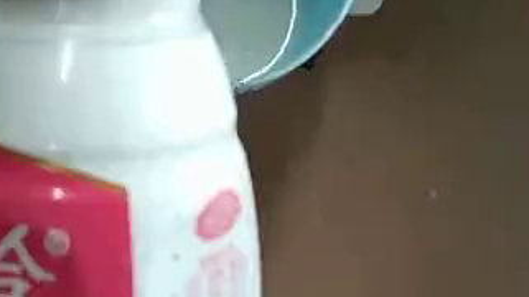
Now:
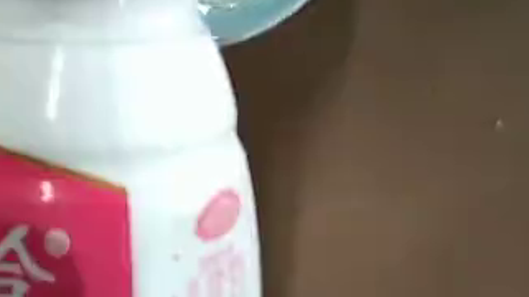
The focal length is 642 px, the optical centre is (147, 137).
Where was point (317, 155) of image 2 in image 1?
[290, 214]
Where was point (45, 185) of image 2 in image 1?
moved
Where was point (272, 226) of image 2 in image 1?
hidden
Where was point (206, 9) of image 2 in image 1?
hidden
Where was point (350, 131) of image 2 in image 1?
[318, 195]
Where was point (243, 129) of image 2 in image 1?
hidden
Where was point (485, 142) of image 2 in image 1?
[426, 211]
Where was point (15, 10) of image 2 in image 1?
moved
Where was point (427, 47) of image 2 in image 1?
[381, 130]
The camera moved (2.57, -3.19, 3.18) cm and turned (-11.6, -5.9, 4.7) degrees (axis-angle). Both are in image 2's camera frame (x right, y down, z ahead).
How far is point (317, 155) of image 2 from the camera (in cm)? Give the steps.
In image 1: (290, 214)
Lens distortion: small
With the camera's turn undone = (290, 214) rotated by (11.6, 5.9, -4.7) degrees = (362, 69)
Disparity in y = 69 - 155 = -86 px
Pixels from centre = 69 - 137 = -68 px
Depth = (focal length * move down - pixels from centre * move ahead) / disparity = (642 * (-3.19) - (-68) * 3.18) / (-86) = (-2047.98 - (-216.24)) / (-86) = -1831.74 / (-86) = 21.3 cm
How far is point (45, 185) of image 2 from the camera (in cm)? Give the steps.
In image 1: it moved, so can't triangulate
Depth ≈ 7.7 cm
